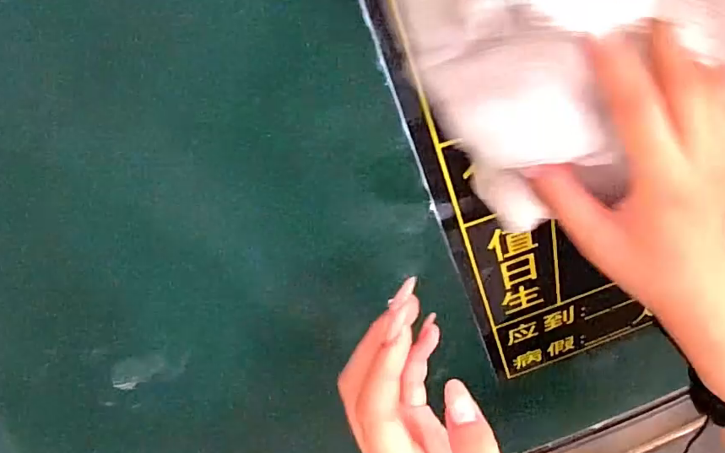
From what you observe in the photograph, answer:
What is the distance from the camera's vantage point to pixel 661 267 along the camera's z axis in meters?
0.196

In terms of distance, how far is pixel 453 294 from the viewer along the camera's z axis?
29.6 centimetres

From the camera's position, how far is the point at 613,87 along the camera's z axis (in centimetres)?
16.9

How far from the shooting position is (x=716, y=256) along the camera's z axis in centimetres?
19.4

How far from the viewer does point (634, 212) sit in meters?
0.192

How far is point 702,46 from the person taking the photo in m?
0.150
